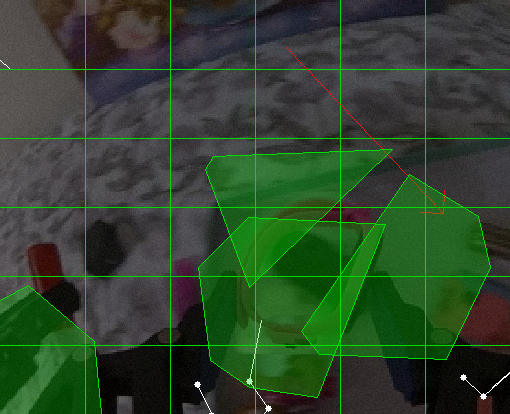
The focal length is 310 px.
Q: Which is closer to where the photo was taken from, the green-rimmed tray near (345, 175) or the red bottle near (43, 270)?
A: the red bottle
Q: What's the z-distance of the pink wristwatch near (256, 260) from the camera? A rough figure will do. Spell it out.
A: twelve centimetres
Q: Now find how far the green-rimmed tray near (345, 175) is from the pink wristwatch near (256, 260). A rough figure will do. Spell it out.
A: thirteen centimetres
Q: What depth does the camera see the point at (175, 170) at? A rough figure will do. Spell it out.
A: thirty-three centimetres
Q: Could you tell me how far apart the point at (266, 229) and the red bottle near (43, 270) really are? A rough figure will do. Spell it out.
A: thirteen centimetres
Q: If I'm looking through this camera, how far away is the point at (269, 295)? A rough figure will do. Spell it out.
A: twenty centimetres
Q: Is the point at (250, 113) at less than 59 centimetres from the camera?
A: yes
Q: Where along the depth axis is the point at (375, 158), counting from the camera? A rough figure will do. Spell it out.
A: twenty-four centimetres
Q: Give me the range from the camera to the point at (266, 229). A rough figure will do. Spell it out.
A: twelve centimetres
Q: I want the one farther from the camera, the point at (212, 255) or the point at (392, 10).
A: the point at (392, 10)
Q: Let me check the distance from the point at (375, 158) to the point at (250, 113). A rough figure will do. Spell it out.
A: fifteen centimetres
